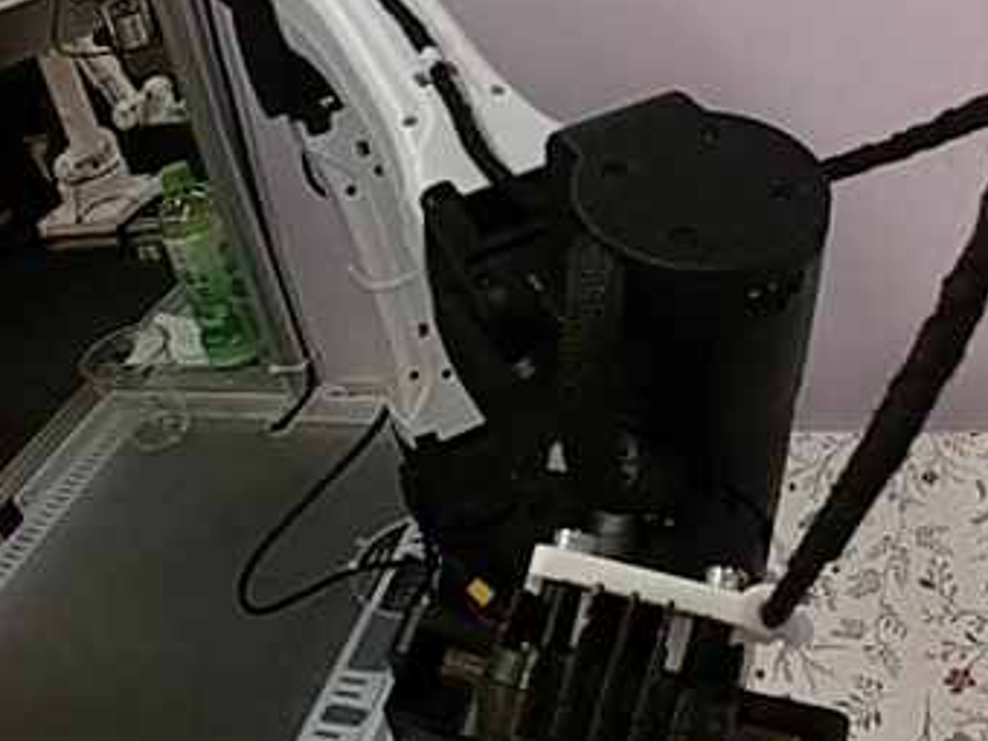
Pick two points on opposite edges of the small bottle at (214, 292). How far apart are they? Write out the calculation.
True span ≈ 20.4 cm
Opposite edges: (170, 167), (240, 365)
Span in the image = √((240 - 170)² + (365 - 167)²) = 210 px
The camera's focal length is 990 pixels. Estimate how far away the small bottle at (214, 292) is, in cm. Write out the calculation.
Distance = focal length · true span / span in the image = 990 · 20.4 / 210 = 96.2 cm
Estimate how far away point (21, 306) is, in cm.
314.0
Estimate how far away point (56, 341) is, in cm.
285.4
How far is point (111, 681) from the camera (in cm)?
62.0
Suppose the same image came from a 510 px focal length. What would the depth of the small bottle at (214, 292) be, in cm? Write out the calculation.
Distance = focal length · true span / span in the image = 510 · 20.4 / 210 = 49.5 cm
